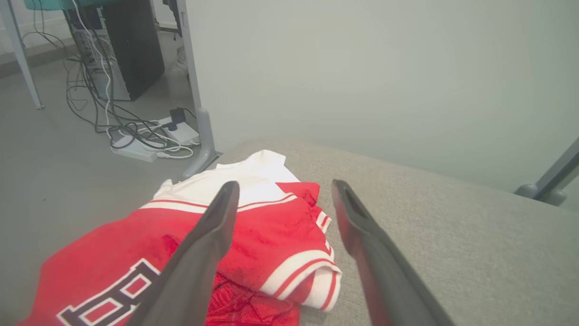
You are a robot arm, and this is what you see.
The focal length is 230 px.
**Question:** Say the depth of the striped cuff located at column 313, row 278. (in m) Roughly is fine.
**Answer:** The camera is 0.16 meters from the striped cuff located at column 313, row 278.

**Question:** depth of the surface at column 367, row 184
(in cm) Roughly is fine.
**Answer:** Depth: 34 centimeters.

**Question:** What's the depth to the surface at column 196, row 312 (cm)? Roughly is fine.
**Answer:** Roughly 6 centimeters.

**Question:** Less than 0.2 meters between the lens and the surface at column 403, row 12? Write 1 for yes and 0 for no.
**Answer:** 0

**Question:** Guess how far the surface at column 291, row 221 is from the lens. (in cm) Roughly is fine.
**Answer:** 19 centimeters.

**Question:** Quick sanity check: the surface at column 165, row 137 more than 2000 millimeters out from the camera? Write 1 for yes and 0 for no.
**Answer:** 0

